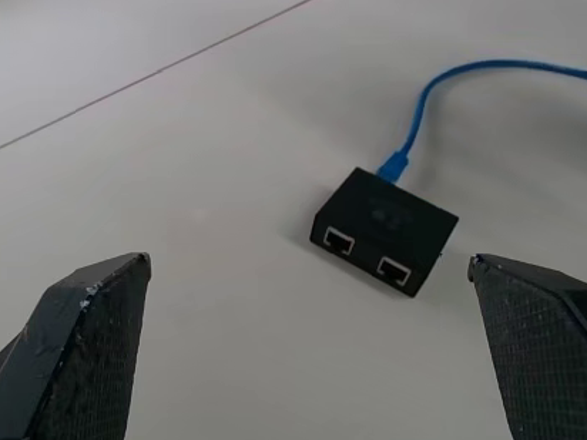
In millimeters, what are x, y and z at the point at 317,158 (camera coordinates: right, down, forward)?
(12, -31, 292)

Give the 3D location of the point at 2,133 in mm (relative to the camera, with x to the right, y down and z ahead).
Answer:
(-144, -43, 268)

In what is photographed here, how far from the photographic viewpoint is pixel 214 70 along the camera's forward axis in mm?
332

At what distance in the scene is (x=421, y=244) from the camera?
0.233 metres

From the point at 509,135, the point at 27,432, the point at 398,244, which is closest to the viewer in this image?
the point at 27,432

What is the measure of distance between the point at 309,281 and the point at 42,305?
0.172 m

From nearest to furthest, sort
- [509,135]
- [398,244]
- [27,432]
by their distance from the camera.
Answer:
[27,432], [398,244], [509,135]

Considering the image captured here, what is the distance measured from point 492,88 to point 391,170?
12.4 cm

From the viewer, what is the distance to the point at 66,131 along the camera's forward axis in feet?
0.898

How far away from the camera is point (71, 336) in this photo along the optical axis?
0.065 meters

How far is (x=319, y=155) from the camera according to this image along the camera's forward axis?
0.963 feet

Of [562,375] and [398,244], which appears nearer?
[562,375]

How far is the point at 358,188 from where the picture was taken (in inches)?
9.98

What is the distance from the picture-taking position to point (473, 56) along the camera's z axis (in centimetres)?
38.4

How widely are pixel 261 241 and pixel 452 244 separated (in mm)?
87

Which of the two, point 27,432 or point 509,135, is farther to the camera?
point 509,135

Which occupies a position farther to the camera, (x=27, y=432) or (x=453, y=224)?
(x=453, y=224)

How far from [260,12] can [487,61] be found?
156 mm

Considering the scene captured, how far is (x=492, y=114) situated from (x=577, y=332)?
0.287m

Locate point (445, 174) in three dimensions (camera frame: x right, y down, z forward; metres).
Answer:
(0.077, -0.023, 0.291)

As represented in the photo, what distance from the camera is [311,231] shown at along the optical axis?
0.846 ft

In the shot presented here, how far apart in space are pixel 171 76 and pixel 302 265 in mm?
148

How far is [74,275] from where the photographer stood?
0.283 ft
